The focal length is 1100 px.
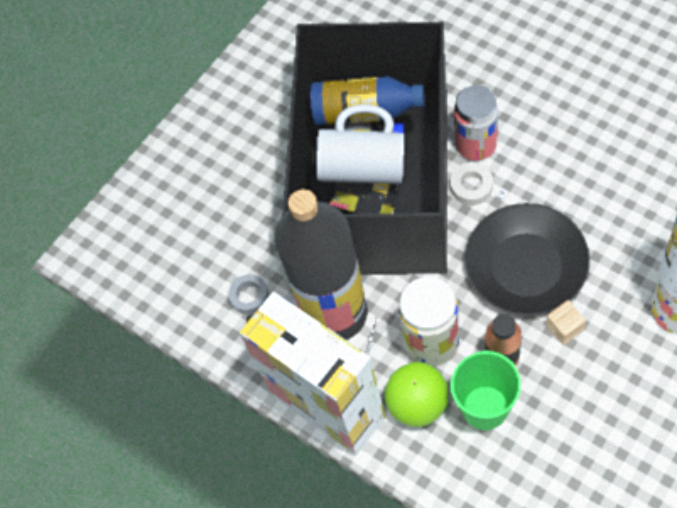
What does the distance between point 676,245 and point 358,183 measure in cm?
45.0

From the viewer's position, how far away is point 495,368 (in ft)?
4.524

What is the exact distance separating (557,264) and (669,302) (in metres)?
0.182

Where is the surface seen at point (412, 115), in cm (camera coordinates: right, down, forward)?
(10.9, -20.5, 162.3)

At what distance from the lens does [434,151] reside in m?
1.592

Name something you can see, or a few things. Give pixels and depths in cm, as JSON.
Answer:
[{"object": "bottle", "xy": [363, 93], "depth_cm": 146.9}, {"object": "plate", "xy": [527, 259], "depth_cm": 149.9}, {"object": "mug", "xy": [360, 151], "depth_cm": 140.7}]

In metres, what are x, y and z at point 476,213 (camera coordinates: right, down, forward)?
(0.194, -0.057, 1.543)

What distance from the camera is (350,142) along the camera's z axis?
141.1 centimetres

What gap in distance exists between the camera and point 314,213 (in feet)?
4.036

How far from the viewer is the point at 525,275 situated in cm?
148.8

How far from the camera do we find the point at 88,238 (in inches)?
62.82

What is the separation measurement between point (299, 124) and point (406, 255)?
0.753ft

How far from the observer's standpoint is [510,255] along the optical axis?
150.4cm

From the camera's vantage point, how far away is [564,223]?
1498mm
